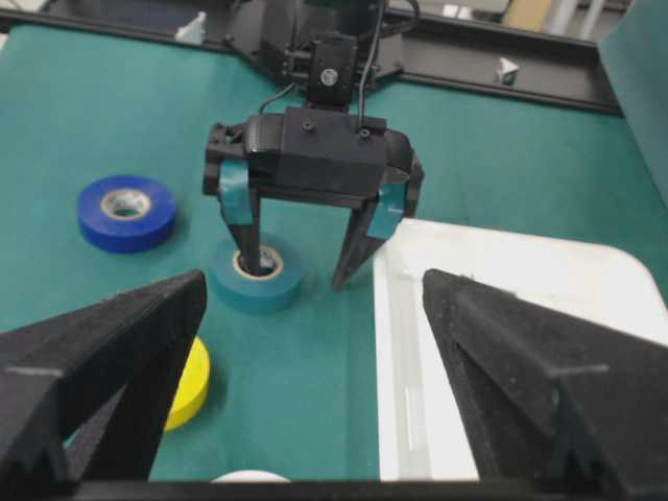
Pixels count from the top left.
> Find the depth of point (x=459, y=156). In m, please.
0.67 m
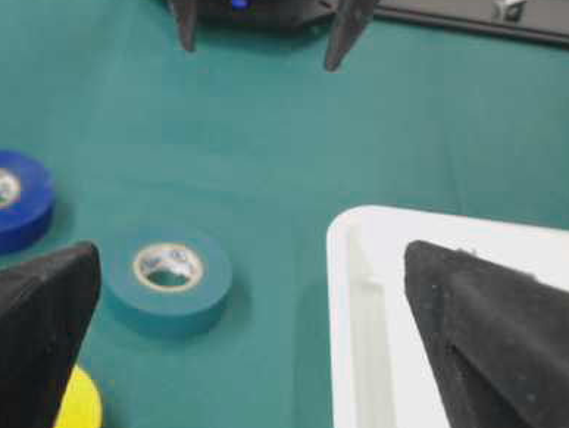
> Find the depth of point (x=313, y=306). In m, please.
0.53 m
